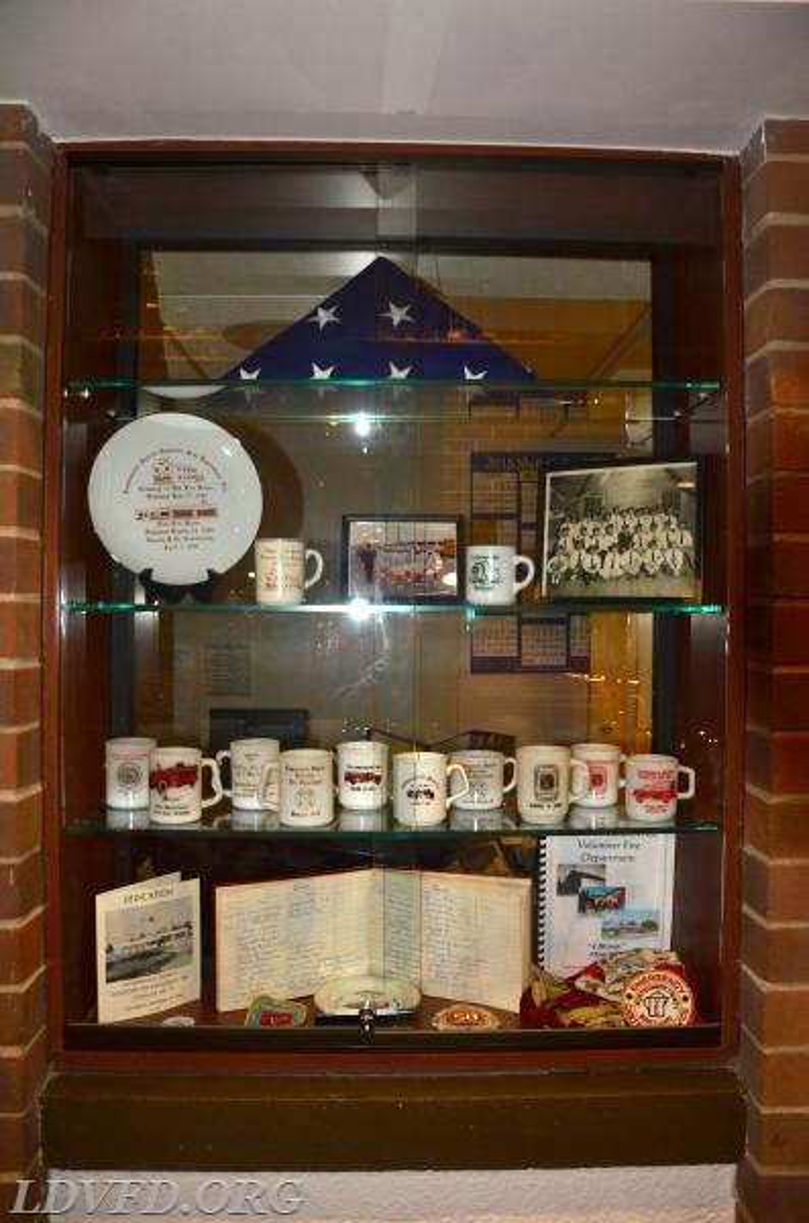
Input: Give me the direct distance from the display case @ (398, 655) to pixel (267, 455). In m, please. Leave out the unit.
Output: 0.38
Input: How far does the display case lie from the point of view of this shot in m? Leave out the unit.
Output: 1.67
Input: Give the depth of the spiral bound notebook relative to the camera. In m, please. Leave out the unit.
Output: 1.74
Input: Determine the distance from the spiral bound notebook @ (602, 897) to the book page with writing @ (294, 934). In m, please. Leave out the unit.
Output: 0.47
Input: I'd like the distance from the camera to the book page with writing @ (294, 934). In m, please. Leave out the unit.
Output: 1.68
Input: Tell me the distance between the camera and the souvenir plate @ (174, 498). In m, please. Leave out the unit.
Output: 1.68
